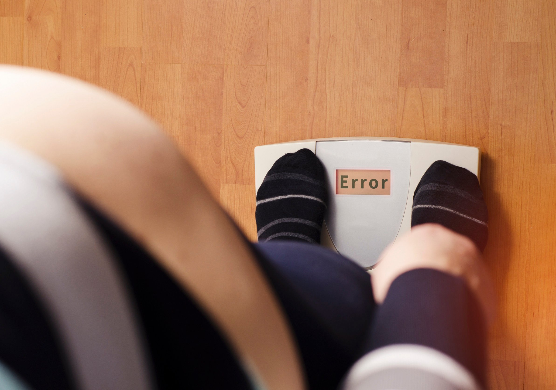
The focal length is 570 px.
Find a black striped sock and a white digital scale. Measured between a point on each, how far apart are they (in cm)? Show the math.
Black striped sock: pixel (292, 199), depth ≈ 78.6 cm
White digital scale: pixel (368, 185), depth ≈ 74.5 cm
Gap across the image ≈ 10.0 cm
Depth gap = 78.6 - 74.5 = 4.1 cm
Total distance = √(gap across the image² + depth gap²) = √(10.0² + 4.1²) = 10.8 cm
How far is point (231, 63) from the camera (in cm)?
77.8
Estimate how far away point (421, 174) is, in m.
0.74
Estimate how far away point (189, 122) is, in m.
0.80
